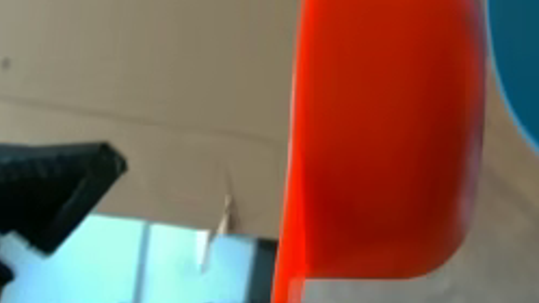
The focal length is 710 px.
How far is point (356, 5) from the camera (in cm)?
10.7
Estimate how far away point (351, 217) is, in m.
0.106
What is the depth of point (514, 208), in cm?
42.8
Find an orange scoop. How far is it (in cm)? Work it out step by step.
Position in the image: (388, 42)
Opposite edges: (288, 173), (473, 192)
Span in pixels = √((473 − 288)² + (192 − 173)²) = 186 px
True span ≈ 2.9 cm
Distance from the camera = focal length × true span ÷ span in pixels = 710 × 2.9 ÷ 186 = 11.1 cm
